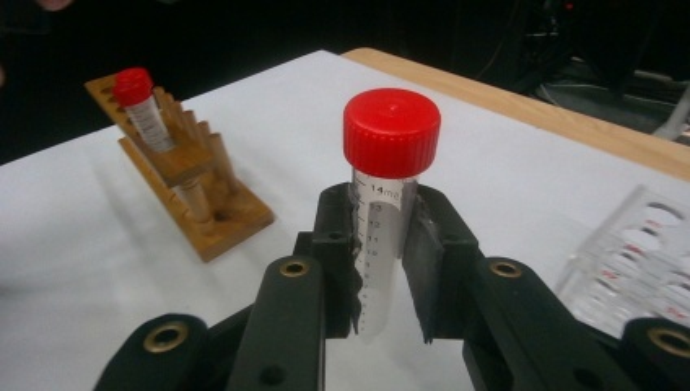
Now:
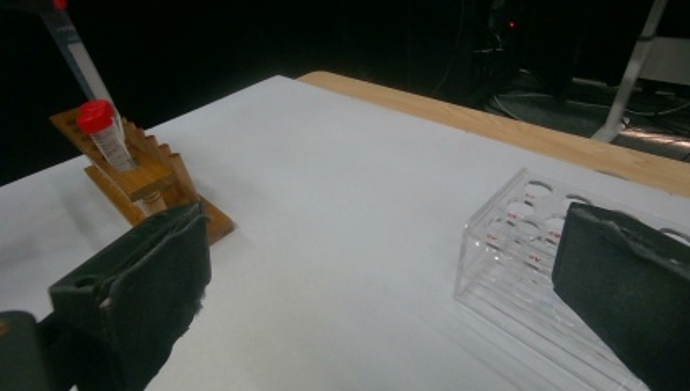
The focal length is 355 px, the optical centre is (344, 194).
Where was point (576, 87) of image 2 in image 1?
[636, 80]
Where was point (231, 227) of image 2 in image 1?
[271, 218]
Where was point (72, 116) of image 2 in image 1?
[107, 84]
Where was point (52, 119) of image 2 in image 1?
[87, 86]
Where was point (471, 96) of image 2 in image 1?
[517, 84]
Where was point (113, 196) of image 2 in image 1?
[146, 172]
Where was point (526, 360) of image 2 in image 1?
out of view
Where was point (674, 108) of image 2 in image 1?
out of view
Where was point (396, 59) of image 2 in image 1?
[440, 39]
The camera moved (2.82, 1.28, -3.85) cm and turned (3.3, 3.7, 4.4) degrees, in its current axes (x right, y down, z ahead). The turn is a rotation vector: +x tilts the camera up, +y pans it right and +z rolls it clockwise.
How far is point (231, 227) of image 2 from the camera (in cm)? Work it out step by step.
Match in image 1: (271, 218)
Lens distortion: small
Without the rotation = (271, 218) rotated by (-3.3, -3.7, -4.4) degrees = (249, 246)
Disparity in y = 246 - 227 = 19 px
Pixels from centre = 246 - 194 = 52 px
Depth = (focal length * move down - pixels from centre * move ahead) / disparity = (355 * 1.28 - 52 * (-3.85)) / 19 = (454.4 - (-200.2)) / 19 = 654.6 / 19 = 34.5 cm
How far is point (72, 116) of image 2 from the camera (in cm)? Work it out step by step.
Match in image 1: (107, 84)
Lens distortion: small
Without the rotation = (107, 84) rotated by (-3.3, -3.7, -4.4) degrees = (69, 121)
Disparity in y = 121 - 116 = 5 px, too small to triangulate
Depth by eye: about 38.9 cm
